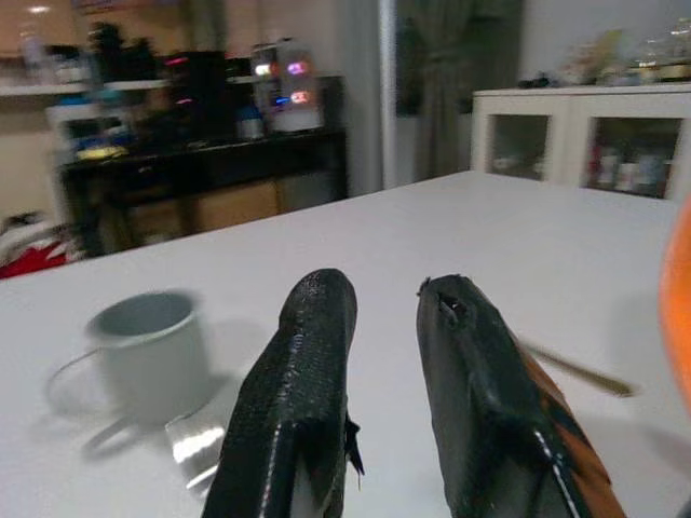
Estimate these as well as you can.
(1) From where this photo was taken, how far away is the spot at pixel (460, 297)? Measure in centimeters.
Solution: 7.7
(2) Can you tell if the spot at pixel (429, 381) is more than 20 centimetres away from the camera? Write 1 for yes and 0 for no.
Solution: 0
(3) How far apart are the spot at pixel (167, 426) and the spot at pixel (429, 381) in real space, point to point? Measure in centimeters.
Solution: 28.9
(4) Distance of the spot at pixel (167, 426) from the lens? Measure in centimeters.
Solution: 31.4
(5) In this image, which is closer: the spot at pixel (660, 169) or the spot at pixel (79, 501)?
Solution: spot at pixel (79, 501)
